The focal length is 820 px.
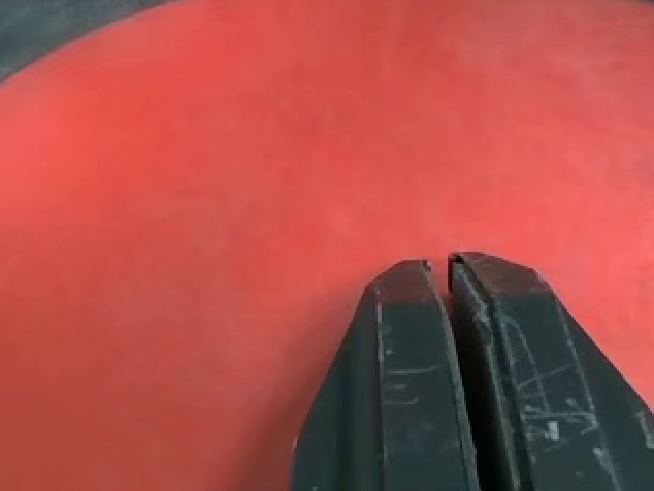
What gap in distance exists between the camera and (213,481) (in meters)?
0.100

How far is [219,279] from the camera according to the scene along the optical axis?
0.109 metres

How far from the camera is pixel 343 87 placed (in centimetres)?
12.2

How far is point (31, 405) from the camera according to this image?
102 millimetres

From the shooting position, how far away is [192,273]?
4.29 inches

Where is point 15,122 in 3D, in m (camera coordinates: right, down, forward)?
(-0.044, -0.017, 0.115)

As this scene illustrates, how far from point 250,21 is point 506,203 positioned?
0.158ft

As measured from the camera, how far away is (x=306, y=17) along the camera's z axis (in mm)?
126

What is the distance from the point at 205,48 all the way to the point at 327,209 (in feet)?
0.105

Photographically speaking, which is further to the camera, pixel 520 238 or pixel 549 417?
pixel 520 238

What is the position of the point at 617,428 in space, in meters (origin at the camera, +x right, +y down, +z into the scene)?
(0.024, 0.015, 0.066)

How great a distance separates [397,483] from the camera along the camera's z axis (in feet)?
0.203

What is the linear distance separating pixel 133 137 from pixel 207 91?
1.3 cm

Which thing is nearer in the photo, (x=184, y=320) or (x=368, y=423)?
(x=368, y=423)

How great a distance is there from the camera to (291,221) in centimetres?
11.2

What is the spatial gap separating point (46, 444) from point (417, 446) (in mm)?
55

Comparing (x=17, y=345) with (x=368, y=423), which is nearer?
(x=368, y=423)

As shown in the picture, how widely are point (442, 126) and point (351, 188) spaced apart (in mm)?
18

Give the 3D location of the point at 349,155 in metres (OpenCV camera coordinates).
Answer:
(0.003, -0.013, 0.117)

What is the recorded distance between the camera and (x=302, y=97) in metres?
0.120

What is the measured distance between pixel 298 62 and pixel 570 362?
0.068 meters
